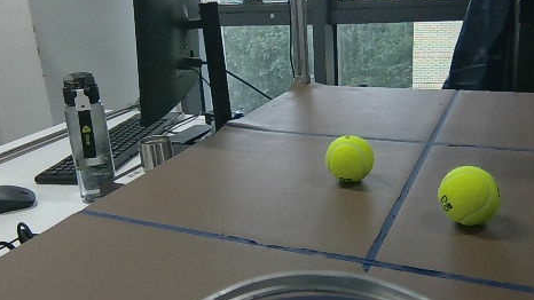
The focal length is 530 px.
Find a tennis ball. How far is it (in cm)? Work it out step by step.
Position in the image: (468, 190)
Edges: (438, 195), (499, 195)
Size in the image = 499 − 438 = 61 px
Physical size ≈ 6.5 cm
Depth = focal length × physical size ÷ size in the image = 530 × 6.5 ÷ 61 = 56.5 cm
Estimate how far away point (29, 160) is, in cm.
124.8
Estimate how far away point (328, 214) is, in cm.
66.8
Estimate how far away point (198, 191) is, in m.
0.764
